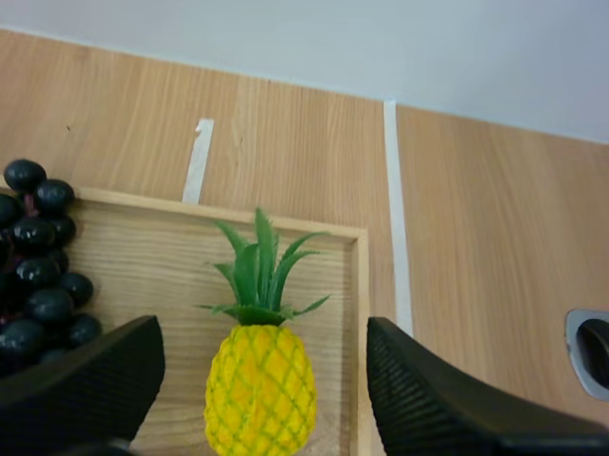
proximity winner the pineapple seen at (259, 400) vs point (217, 235) = the pineapple seen at (259, 400)
larger camera distance point (466, 110) or point (111, 341) = point (466, 110)
distance from the pineapple seen at (259, 400) to point (68, 294) = 11.6 cm
farther item, point (422, 280) vs point (68, 294) = point (422, 280)
point (88, 228) distance from viewpoint = 24.2 cm
point (545, 250) observed depth = 32.1 cm
